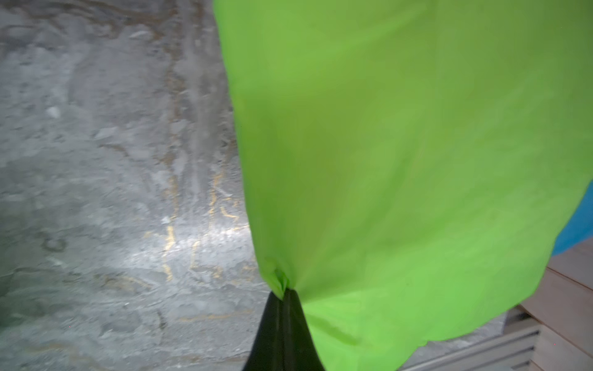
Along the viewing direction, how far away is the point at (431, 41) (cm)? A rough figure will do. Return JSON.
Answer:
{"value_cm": 13}
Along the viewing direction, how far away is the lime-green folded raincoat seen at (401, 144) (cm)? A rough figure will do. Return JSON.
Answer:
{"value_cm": 15}
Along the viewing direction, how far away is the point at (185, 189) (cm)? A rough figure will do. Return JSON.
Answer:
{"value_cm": 15}
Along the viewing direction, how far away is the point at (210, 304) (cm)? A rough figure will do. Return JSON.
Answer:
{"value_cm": 18}
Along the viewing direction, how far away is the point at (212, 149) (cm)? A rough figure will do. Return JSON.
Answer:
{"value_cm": 14}
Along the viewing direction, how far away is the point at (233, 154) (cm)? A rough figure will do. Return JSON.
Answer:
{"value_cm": 15}
